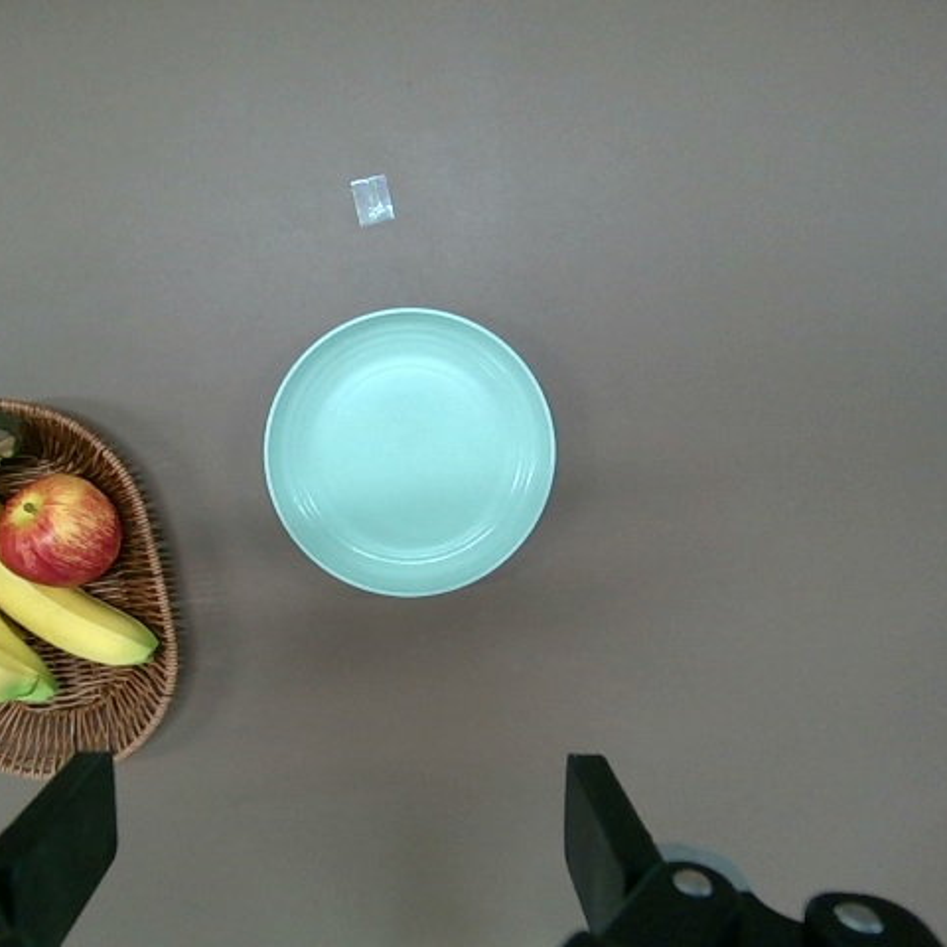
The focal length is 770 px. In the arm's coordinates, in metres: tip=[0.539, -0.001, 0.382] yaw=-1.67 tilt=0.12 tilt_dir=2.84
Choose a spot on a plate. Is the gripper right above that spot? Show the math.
Plate: pixel (413, 448)
Spot straight below the gripper: (389, 459)
Gap right in the image ≈ 0.016 m
Gap up in the image ≈ 0.008 m
Image right, in the arm's axes = (cos(yaw), sin(yaw)) = (cos(-1.67), sin(-1.67)) = (-0.099, -0.995)
Image up, in the arm's axes = (-sin(yaw), cos(yaw)) = (0.995, -0.099)
Move = gap right * image right + gap up * image up = 0.016 * (-0.099, -0.995) + 0.008 * (0.995, -0.099) = (0.006, -0.017) m
Goal = tip + move = (0.539, -0.001) + (0.006, -0.017) = (0.545, -0.018) m
Length of the move = sqrt(0.006^2 + (-0.017)^2) = 0.018 m
Lined up (within 0.02 m)? 0.018 < 0.02, so yes
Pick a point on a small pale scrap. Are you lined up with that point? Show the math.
Small pale scrap: pixel (371, 200)
Spot straight below the gripper: (389, 459)
Gap right in the image ≈ -0.008 m
Gap up in the image ≈ 0.174 m
Image right, in the arm's axes = (cos(yaw), sin(yaw)) = (cos(-1.67), sin(-1.67)) = (-0.099, -0.995)
Image up, in the arm's axes = (-sin(yaw), cos(yaw)) = (0.995, -0.099)
Move = gap right * image right + gap up * image up = -0.008 * (-0.099, -0.995) + 0.174 * (0.995, -0.099) = (0.174, -0.009) m
Goal = tip + move = (0.539, -0.001) + (0.174, -0.009) = (0.713, -0.010) m
Length of the move = sqrt(0.174^2 + (-0.009)^2) = 0.174 m
Lined up (within 0.02 m)? 0.174 >= 0.02, so no
